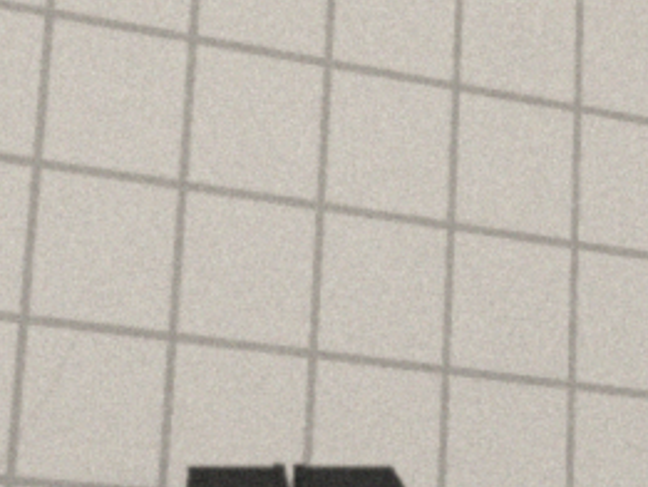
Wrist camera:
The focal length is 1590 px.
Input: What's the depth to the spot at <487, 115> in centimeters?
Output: 16.3
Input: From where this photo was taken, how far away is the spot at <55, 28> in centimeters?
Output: 14.3
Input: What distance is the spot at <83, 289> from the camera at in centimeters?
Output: 14.1
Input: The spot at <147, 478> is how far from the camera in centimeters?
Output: 14.1
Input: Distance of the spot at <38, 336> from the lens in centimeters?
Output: 13.8
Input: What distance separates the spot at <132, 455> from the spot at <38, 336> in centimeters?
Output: 1.4
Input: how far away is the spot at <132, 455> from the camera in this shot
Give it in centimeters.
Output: 14.1
